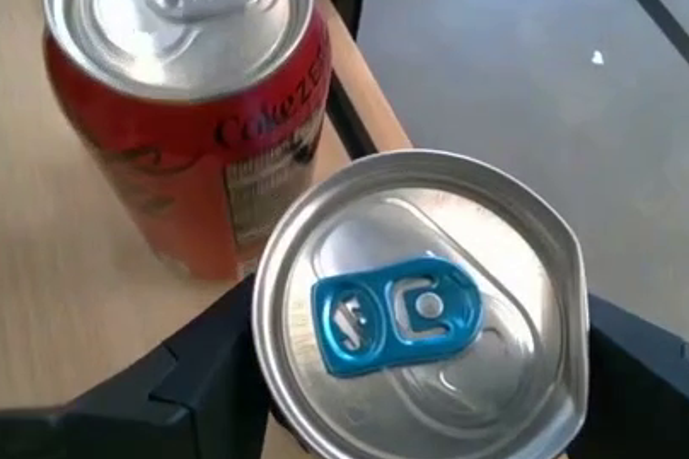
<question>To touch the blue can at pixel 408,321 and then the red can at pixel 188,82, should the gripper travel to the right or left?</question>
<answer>Left</answer>
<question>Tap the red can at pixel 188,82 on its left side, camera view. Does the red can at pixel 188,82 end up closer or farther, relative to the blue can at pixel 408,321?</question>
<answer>Closer</answer>
